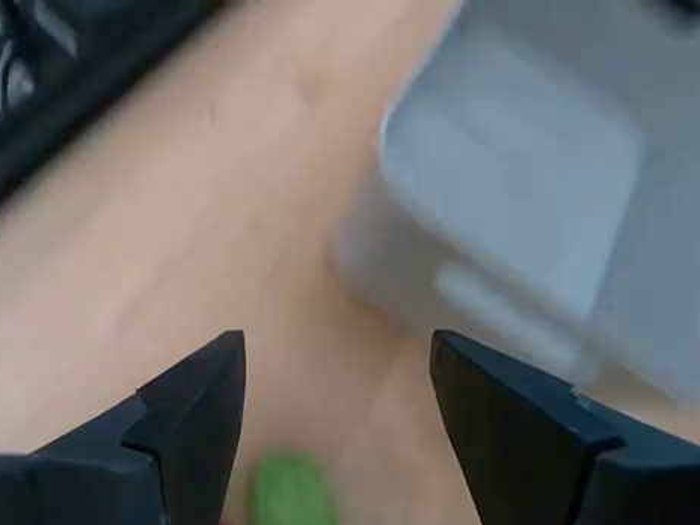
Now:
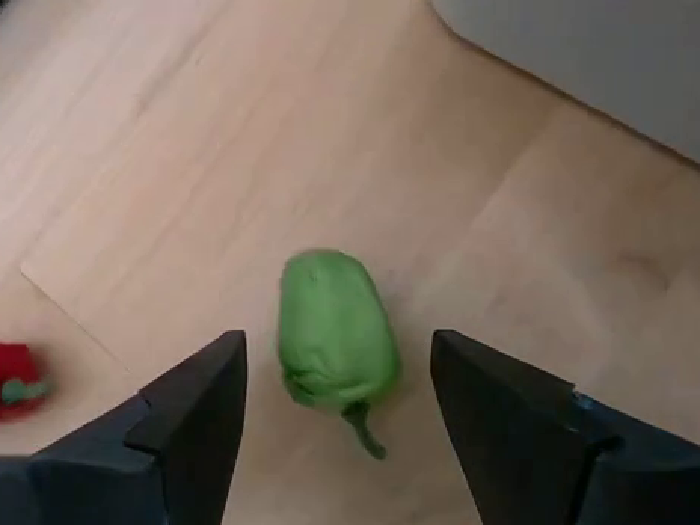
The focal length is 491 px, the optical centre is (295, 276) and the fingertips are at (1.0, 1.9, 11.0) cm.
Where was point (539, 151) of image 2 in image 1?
[399, 370]
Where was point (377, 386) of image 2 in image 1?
out of view
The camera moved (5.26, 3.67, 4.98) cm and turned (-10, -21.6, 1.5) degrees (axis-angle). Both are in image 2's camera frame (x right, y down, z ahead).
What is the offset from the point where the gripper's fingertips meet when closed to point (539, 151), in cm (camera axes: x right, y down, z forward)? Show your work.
In image 1: (399, 370)
Lens distortion: small
With the camera's turn undone = (399, 370) rotated by (10, 21.6, -1.5) degrees = (618, 285)
Shift in y = 285 - 151 = 134 px
Pixels from centre = 285 - 276 = 9 px
Depth = (focal length · move down - pixels from centre · move ahead) / shift = (491 · 3.67 - 9 · 4.98) / 134 = (1801.97 - 44.82) / 134 = 1757.15 / 134 = 13.1 cm
Right of the camera = (x - centre x) · depth / focal length = (539 - 295) · 13.1 / 491 = 6.5 cm
Down from the camera = (y - centre y) · depth / focal length = (151 - 276) · 13.1 / 491 = -3.3 cm
From the fingertips = (right, down, depth) - fingertips = (6.5, -3.3, 13.1) - (1.0, 1.9, 11.0) = (5.5, -5.2, 2.1) cm
Would closing now pinch that exact spot? no
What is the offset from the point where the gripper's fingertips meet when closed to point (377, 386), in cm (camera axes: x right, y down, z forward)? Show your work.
In image 1: out of view, so can't triangulate
Depth ≈ 10.2 cm
Right of the camera = (x - centre x) · depth / focal length = (377 - 295) · 10.2 / 491 = 1.7 cm
Down from the camera = (y - centre y) · depth / focal length = (386 - 276) · 10.2 / 491 = 2.3 cm
From the fingertips = (right, down, depth) - fingertips = (1.7, 2.3, 10.2) - (1.0, 1.9, 11.0) = (0.7, 0.4, -0.8) cm
Would closing now pinch that exact spot? yes
